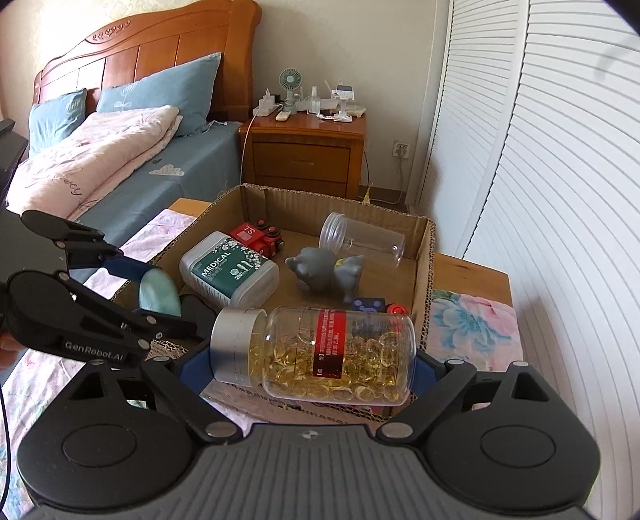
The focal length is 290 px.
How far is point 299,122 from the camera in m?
1.03

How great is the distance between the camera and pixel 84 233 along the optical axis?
183 millimetres

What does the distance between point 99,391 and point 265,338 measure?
68 mm

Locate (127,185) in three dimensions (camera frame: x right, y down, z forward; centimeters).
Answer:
(-54.1, -25.9, 73.3)

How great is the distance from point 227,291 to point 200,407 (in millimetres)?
199

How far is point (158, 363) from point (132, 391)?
0.046 feet

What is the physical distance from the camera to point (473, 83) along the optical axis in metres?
0.69

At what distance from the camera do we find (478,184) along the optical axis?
70.2cm

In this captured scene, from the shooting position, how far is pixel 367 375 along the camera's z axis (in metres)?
0.11

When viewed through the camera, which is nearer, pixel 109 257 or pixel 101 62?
pixel 109 257

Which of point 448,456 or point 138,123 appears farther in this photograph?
point 138,123

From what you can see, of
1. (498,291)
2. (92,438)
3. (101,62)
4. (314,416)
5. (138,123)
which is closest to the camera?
(92,438)

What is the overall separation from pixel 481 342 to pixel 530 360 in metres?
0.21

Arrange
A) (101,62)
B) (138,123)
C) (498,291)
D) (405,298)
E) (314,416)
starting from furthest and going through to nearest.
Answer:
(101,62)
(138,123)
(498,291)
(405,298)
(314,416)

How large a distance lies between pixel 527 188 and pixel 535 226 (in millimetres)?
79

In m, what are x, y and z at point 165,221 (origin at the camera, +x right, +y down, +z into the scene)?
(-0.235, -0.085, 0.438)

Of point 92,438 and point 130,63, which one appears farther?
point 130,63

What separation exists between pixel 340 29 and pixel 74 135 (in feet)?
3.98

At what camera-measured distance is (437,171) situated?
3.766 feet

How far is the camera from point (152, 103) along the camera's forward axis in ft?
3.11

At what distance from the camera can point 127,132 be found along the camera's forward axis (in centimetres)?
79.6

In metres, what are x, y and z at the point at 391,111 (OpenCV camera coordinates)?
(0.383, -0.766, 1.226)

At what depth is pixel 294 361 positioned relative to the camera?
11.2cm
